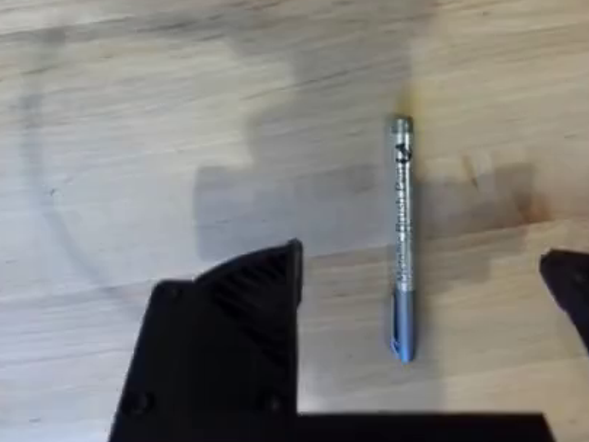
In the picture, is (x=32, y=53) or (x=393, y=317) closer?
(x=32, y=53)

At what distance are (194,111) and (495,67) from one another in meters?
0.163

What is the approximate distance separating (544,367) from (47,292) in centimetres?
30.3

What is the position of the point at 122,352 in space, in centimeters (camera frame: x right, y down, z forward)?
(-10.0, 7.7, 31.1)

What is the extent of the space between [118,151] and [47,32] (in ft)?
0.219

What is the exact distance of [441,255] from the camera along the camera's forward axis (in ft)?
1.010

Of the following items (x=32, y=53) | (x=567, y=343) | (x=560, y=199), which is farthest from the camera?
(x=567, y=343)

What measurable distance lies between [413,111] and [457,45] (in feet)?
0.132

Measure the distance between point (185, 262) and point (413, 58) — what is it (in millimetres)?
167

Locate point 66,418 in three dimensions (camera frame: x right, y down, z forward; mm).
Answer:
(-137, 119, 319)

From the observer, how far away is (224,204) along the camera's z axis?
0.294m

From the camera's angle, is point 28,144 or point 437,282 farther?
point 437,282

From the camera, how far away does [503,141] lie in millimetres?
294

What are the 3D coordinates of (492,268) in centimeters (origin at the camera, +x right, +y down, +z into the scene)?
(11.7, 2.8, 31.2)

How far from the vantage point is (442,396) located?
0.331m

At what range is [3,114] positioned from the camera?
0.277 meters

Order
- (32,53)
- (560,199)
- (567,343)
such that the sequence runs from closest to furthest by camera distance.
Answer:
1. (32,53)
2. (560,199)
3. (567,343)

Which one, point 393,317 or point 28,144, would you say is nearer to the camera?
point 28,144

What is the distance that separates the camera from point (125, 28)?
27.1 cm

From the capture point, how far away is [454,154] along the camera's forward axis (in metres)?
0.294

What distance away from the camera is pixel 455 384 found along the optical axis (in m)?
0.329

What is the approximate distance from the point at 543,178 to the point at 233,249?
18.1 centimetres

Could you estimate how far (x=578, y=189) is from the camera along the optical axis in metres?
0.303
